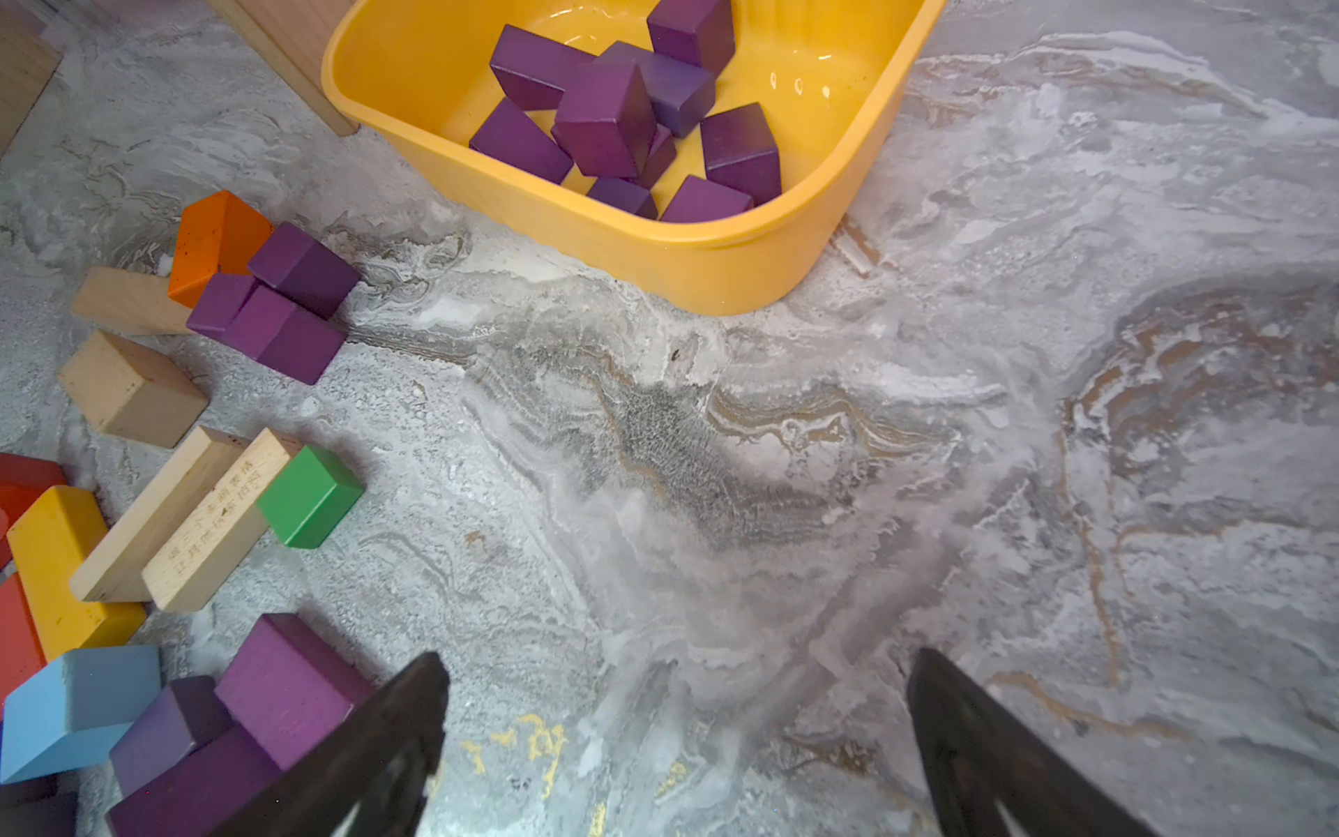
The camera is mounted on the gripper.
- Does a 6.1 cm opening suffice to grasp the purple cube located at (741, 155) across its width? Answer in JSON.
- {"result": true}
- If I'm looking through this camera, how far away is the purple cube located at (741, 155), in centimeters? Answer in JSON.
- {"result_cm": 19.1}
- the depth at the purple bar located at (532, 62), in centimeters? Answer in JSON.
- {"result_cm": 24.2}
